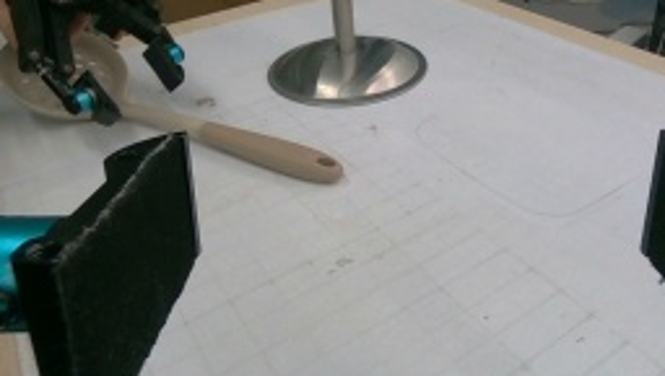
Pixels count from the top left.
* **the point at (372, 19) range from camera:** 62 centimeters.
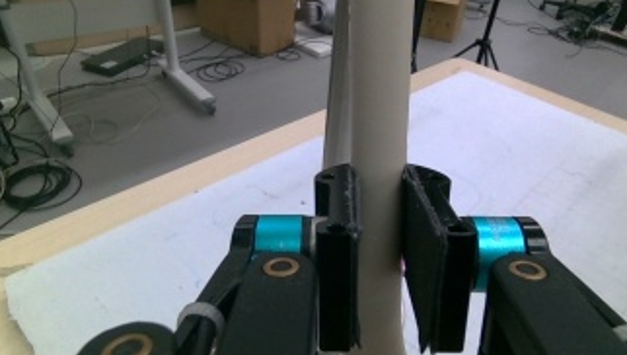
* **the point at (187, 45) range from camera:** 247 centimeters.
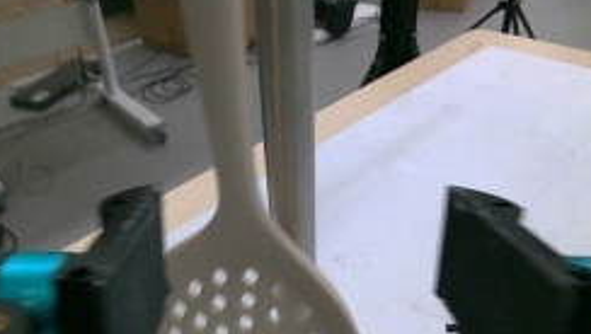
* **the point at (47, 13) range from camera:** 178 centimeters.
